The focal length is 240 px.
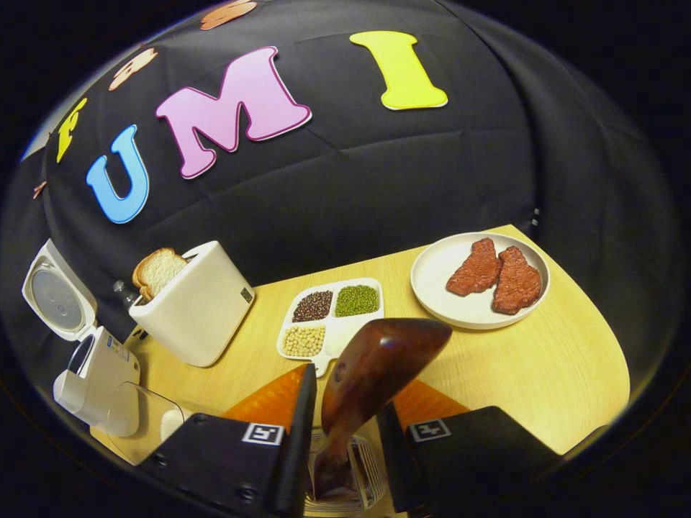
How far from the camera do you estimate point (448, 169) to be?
0.463 metres

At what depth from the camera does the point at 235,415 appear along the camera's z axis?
6.9cm

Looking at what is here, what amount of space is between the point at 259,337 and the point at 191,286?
0.148 m

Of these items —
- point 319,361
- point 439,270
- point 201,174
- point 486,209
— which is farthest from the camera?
point 486,209

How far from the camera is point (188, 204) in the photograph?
1.580 ft

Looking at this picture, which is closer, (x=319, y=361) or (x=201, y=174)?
(x=319, y=361)

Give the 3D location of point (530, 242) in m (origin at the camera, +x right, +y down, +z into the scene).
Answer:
(0.320, -0.035, 0.303)

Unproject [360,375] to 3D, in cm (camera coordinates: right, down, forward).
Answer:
(0.5, 4.0, 6.2)

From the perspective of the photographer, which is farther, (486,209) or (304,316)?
(486,209)

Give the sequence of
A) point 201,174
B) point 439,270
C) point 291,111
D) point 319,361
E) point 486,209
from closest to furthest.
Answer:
1. point 319,361
2. point 439,270
3. point 291,111
4. point 201,174
5. point 486,209

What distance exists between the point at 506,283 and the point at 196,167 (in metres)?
0.667

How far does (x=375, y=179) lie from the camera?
18.77 inches

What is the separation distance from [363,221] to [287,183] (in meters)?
0.201

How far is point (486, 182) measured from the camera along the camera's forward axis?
1.565ft

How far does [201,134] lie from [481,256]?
64.6 centimetres

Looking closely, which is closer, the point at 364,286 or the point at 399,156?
the point at 364,286

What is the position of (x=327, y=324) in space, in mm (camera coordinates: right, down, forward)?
(-24, 104, 313)

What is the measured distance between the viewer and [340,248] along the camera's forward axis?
56.4 cm

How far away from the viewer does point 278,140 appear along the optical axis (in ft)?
1.382

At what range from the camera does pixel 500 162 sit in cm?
44.6

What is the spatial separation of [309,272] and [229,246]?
0.225 meters

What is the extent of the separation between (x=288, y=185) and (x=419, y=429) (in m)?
0.512

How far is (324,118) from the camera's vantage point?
0.399 metres
